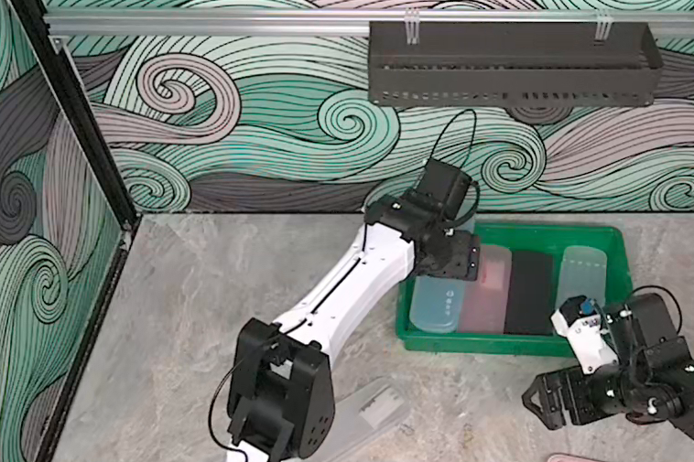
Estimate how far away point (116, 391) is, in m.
1.005
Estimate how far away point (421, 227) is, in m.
0.747
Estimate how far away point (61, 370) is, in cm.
106.0
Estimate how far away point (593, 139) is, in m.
1.163
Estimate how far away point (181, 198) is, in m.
1.255
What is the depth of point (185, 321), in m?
1.088
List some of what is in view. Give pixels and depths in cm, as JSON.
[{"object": "black pencil case", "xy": [529, 291], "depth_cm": 110.6}]
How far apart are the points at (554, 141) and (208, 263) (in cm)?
64.3
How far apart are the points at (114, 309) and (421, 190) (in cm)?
59.7
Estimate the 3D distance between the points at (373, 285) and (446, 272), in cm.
24.3
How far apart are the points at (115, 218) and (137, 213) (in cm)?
3.9
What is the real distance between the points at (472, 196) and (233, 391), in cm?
38.9
